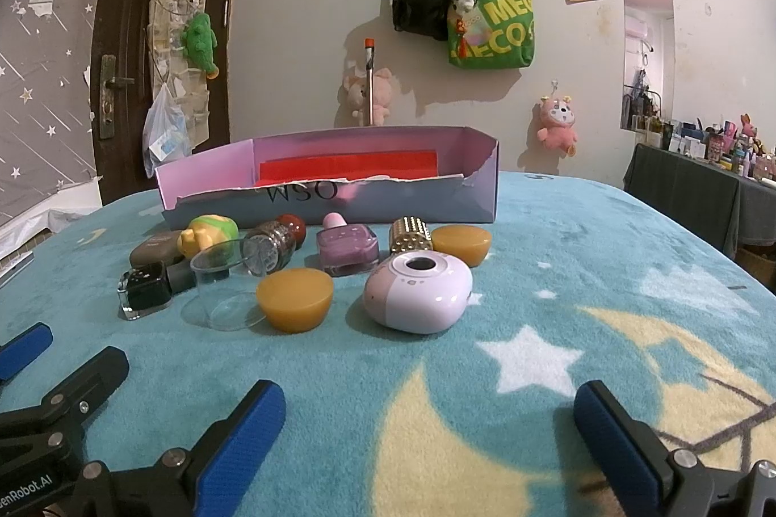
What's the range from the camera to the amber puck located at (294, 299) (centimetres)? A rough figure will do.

15 centimetres

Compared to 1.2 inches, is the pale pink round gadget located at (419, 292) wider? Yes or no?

yes

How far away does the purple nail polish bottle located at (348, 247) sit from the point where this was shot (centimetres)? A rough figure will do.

20 centimetres

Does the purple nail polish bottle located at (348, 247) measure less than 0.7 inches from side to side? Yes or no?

no

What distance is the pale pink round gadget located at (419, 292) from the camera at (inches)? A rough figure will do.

6 inches

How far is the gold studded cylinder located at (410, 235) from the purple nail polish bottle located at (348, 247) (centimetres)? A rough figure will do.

4 centimetres

